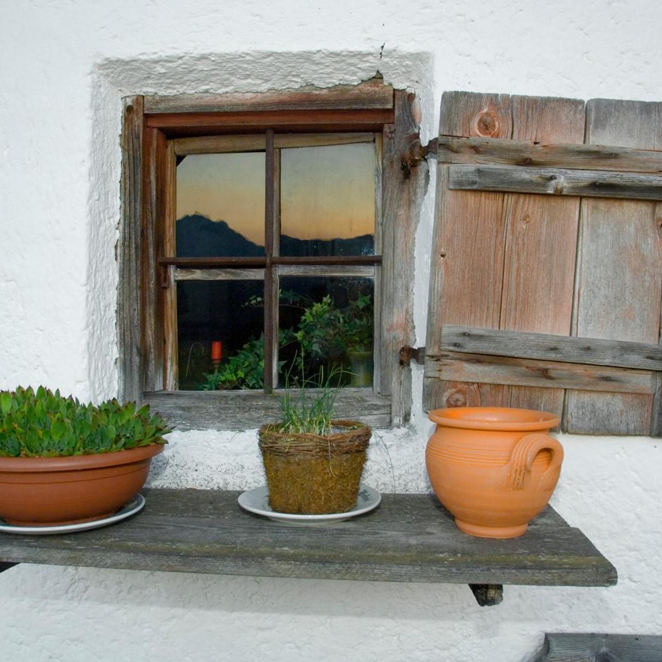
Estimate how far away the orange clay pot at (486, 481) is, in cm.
117.5
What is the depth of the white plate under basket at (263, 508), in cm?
132.4
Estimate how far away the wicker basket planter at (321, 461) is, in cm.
126.5
